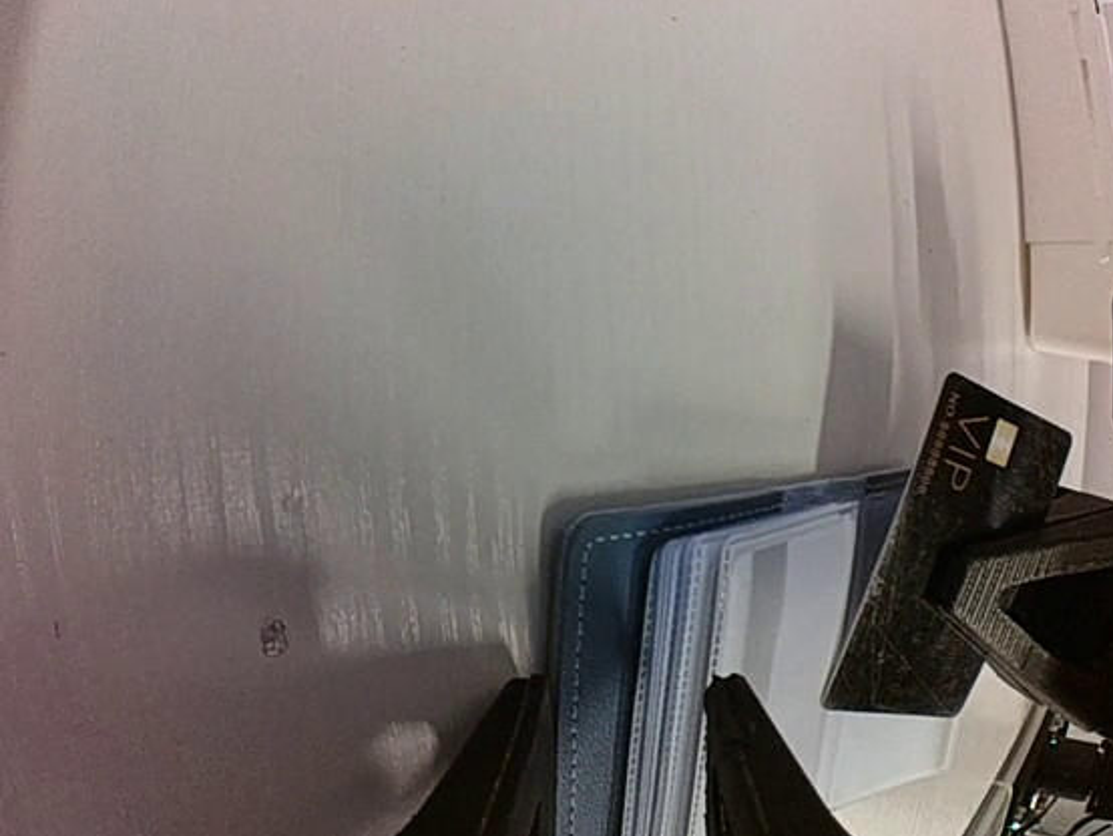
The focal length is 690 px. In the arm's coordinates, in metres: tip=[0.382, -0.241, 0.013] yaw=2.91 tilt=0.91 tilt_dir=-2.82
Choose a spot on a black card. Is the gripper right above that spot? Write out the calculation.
Black card: at (993, 459)
Where the gripper would land: (583, 692)
Gap right in the picture ≈ 0.107 m
Gap up in the picture ≈ 0.027 m
Picture right, in the arm's axes = (cos(yaw), sin(yaw)) = (cos(2.91), sin(2.91)) = (-0.973, 0.230)
Picture up, in the arm's axes = (-sin(yaw), cos(yaw)) = (-0.230, -0.973)
Move = gap right × picture right + gap up × picture up = 0.107 × (-0.973, 0.230) + 0.027 × (-0.230, -0.973) = (-0.110, -0.002) m
Goal = tip + move = (0.382, -0.241) + (-0.110, -0.002) = (0.272, -0.243) m
Distance to move = √((-0.110)² + (-0.002)²) = 0.110 m
Lined up (within 0.02 m)? 0.110 ≥ 0.02, so no
